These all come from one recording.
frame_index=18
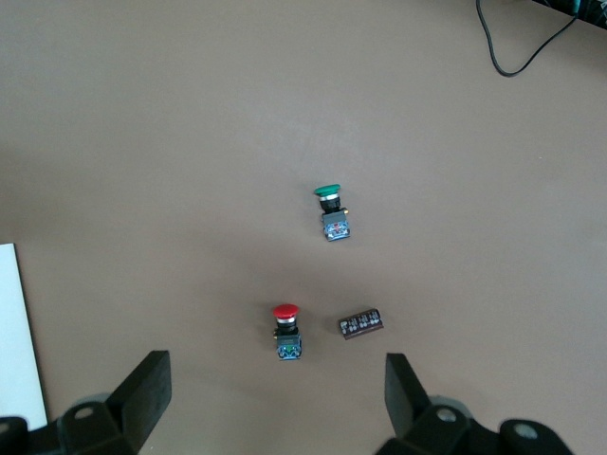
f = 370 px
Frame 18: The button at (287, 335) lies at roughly 0.545 m from the camera.
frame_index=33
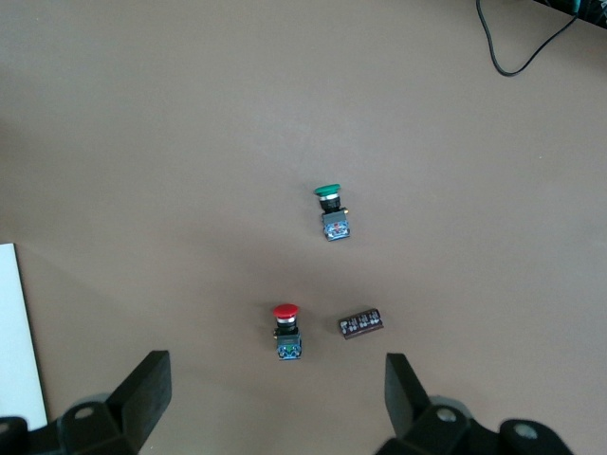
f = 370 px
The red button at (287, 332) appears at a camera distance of 0.546 m.
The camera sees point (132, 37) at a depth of 0.534 m.
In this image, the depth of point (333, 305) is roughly 0.569 m.
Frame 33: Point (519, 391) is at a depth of 0.577 m.
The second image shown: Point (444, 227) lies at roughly 0.554 m from the camera.
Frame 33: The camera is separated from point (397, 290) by 0.564 m.
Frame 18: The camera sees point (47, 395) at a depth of 0.592 m.
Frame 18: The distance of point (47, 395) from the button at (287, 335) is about 0.412 m.
